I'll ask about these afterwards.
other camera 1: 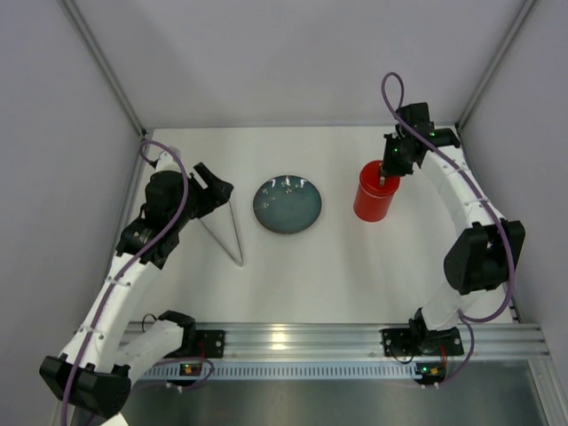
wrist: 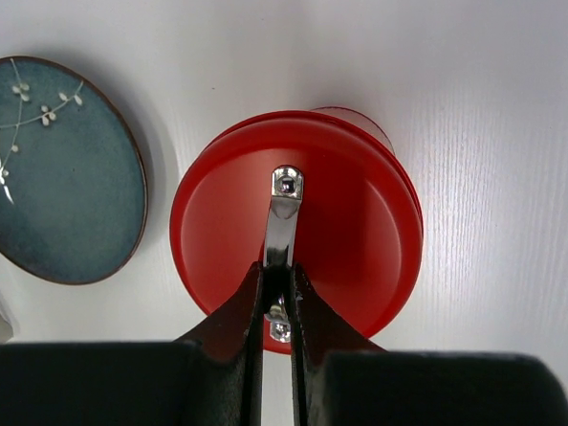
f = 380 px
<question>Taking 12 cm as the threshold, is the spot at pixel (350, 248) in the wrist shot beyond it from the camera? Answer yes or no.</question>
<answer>Yes</answer>
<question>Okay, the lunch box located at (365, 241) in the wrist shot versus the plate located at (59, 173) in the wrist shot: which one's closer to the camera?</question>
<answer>The lunch box</answer>
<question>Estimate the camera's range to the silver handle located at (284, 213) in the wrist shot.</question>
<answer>~13.4 cm</answer>
